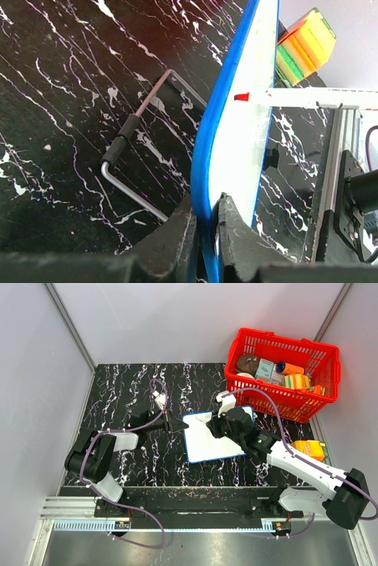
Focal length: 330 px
Operator: Tell me if the bent metal key seen at (116, 148) is farther away than pixel (9, 104). Write 1 for yes and 0 for no.
Robot: 1
Operator: What depth would a depth sensor at the camera report for pixel (360, 234) (inches)? Tell me briefly.
Robot: 19.4 inches or so.
Operator: I'm checking: pixel (18, 202) further than 17 inches from the camera? Write 1 for yes and 0 for no.
Robot: 0
Operator: What's the distance to pixel (352, 26) from the camera position (inches)? Tell me briefly.
Robot: That's 25.4 inches.
Operator: Please identify which of pixel (54, 178) and pixel (187, 71) is nearest the camera. Tell me briefly.
Robot: Pixel (54, 178), by the look of it.
Operator: Depth estimate for pixel (146, 24), please. (Unit: inches) Tell me briefly.
Robot: Pixel (146, 24) sits about 14.5 inches away.
Operator: Work out how far the bent metal key seen at (116, 148) is from pixel (146, 24). (Unit: inches) Tell me briefly.
Robot: Close to 6.5 inches.
Operator: Compute the norm of the vector from pixel (187, 71) to pixel (18, 202). (Unit: inches) Tell me briefly.
Robot: Just about 9.3 inches.
